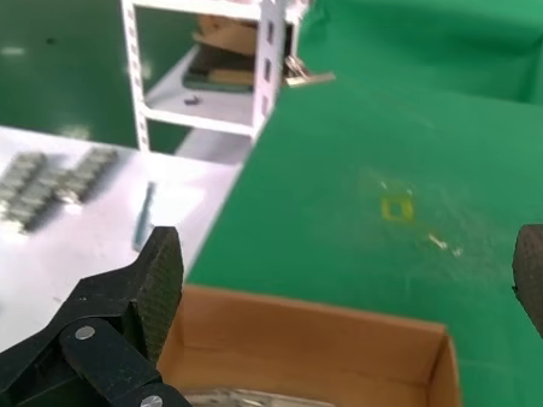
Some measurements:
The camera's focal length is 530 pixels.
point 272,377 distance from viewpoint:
0.351 meters
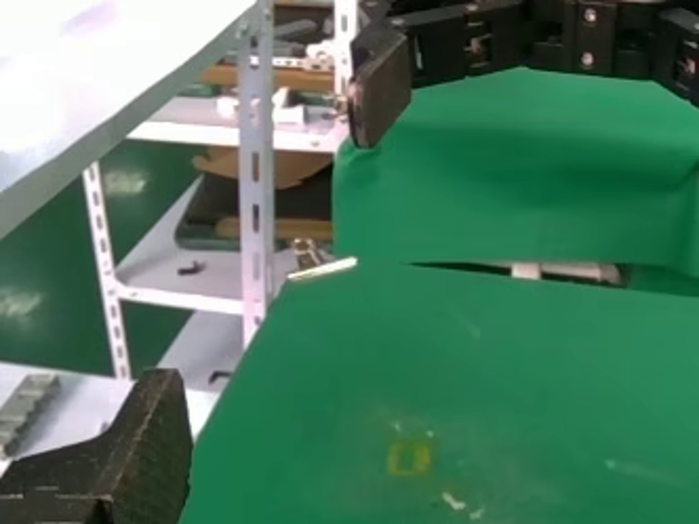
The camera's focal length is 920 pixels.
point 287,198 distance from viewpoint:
1.860 meters
